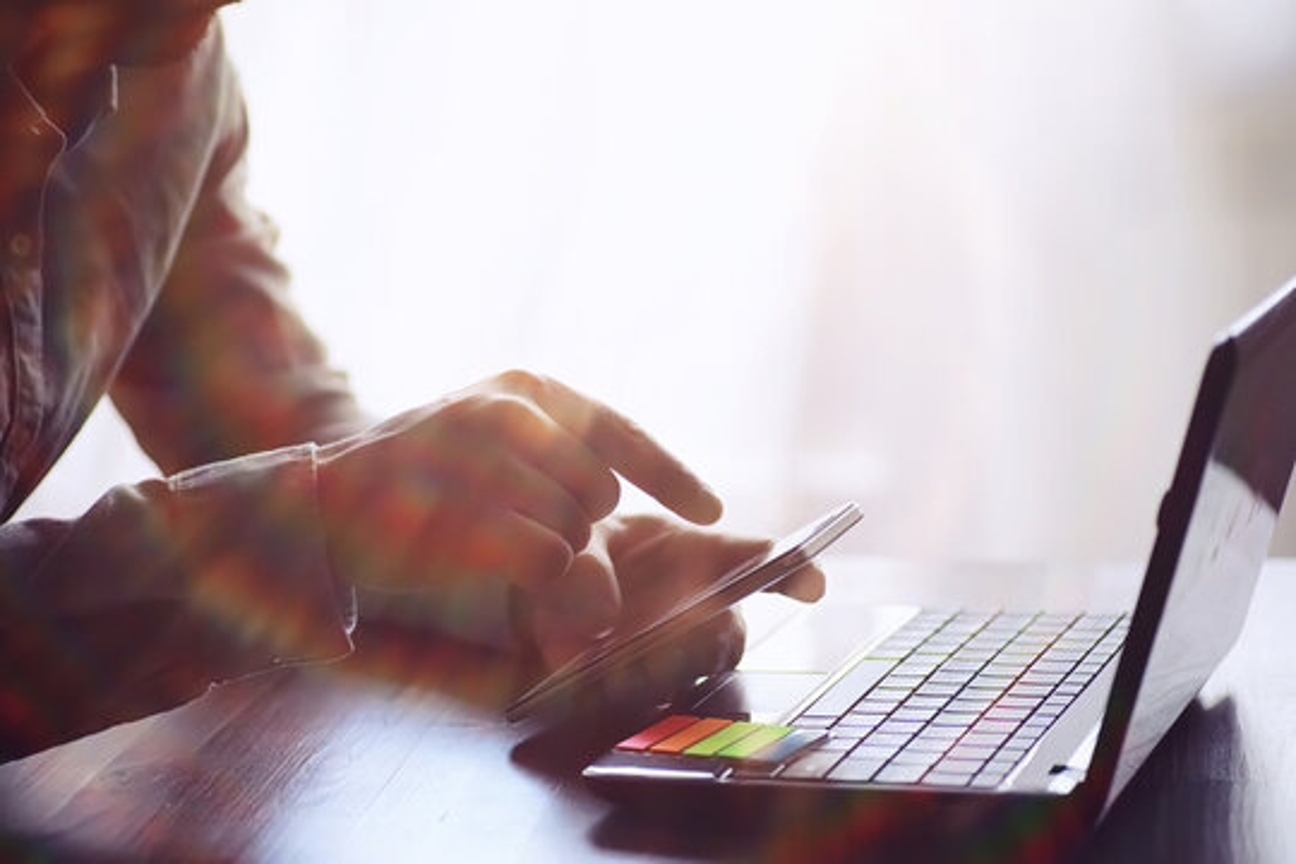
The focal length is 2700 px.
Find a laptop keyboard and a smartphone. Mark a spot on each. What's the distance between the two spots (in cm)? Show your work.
Laptop keyboard: pixel (956, 697), depth ~ 96.8 cm
Smartphone: pixel (682, 618), depth ~ 100.0 cm
Difference across the image ~ 10.1 cm
Depth difference = 100.0 - 96.8 = 3.2 cm
Straight-line distance = sqrt(difference across the image**2 + depth difference**2) = sqrt(10.1**2 + 3.2**2) = 10.6 cm
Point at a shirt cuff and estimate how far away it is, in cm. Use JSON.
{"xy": [265, 560], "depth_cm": 103.7}
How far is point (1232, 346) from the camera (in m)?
0.78
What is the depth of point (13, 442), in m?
1.26
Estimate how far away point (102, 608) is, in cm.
102.7
